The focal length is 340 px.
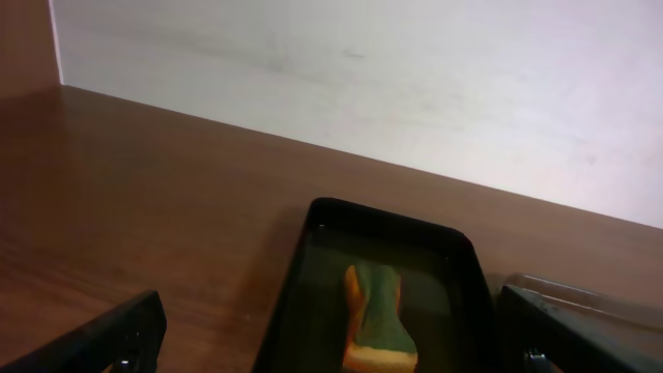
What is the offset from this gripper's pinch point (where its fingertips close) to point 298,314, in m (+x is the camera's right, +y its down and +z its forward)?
(-0.027, 0.079, 0.201)

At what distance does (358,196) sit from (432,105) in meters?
0.216

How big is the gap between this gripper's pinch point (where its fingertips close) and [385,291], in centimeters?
21.9

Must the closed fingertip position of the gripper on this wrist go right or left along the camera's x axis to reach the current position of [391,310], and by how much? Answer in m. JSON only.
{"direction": "right", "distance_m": 0.052}

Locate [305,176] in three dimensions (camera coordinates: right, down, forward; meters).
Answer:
(-0.040, -0.015, 0.519)

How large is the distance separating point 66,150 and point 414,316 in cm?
47.5

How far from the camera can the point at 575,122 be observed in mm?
565

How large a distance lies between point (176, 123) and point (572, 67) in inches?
25.84

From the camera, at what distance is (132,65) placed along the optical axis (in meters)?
0.591

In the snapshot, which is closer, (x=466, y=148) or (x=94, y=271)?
(x=94, y=271)

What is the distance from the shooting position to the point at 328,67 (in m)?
0.563

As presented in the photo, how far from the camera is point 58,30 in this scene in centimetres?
57.5

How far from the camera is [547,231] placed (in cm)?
53.5

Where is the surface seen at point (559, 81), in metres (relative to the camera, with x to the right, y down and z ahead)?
(0.369, -0.170, 0.537)

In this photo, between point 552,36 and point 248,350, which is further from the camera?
point 552,36

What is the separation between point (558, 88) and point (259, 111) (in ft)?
1.659

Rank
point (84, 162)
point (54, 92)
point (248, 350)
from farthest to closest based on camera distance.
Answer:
point (54, 92), point (84, 162), point (248, 350)

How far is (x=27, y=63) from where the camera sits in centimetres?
54.1

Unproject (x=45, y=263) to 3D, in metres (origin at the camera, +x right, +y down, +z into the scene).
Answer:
(-0.244, 0.066, 0.284)

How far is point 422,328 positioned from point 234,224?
0.742ft

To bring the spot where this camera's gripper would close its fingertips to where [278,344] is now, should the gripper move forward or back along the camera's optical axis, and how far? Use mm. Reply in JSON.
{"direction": "forward", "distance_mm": 170}

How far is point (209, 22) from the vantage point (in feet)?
1.794

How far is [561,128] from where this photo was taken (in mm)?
572

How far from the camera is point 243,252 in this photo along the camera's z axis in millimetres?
349

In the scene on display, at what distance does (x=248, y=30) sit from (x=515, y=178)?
0.541m

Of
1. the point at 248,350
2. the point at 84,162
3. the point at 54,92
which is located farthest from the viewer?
the point at 54,92
